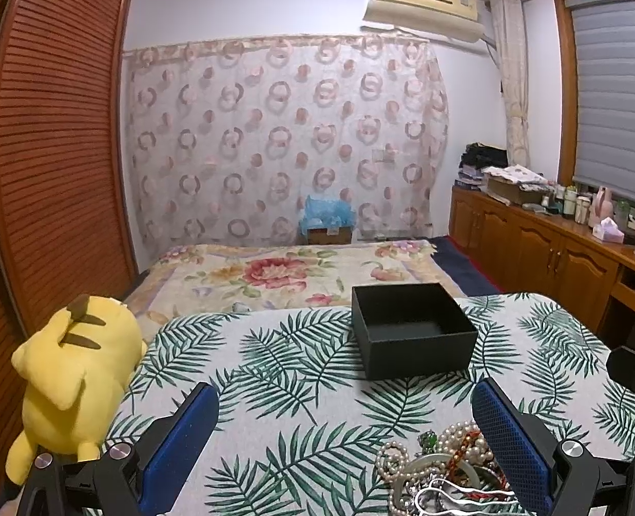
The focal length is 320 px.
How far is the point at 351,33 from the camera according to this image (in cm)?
181.6

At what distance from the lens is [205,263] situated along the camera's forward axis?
4.445ft

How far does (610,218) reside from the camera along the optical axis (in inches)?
40.16

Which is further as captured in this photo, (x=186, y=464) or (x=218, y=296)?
(x=218, y=296)

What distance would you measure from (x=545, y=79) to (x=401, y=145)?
1.213m

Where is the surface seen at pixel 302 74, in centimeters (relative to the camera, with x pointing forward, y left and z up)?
(190.6, 13.0, 126.1)

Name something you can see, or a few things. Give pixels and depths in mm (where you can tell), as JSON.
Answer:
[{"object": "yellow plush toy", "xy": [72, 371]}, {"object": "floral cover", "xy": [285, 273], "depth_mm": 1302}]

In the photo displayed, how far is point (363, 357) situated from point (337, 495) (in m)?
0.169

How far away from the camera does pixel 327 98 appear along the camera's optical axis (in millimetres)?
1987

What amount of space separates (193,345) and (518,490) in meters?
0.414

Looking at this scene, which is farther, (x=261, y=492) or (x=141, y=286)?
(x=141, y=286)

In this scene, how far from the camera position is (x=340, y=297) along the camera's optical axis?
1099 millimetres

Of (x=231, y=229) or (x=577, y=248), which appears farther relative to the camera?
(x=231, y=229)

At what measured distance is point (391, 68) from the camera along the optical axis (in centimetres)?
191.9

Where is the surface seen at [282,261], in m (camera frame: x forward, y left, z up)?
(1.402, 0.155, -0.015)

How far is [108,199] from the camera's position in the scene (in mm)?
1050

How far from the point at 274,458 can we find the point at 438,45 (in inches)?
102.38

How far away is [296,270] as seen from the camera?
132.0cm
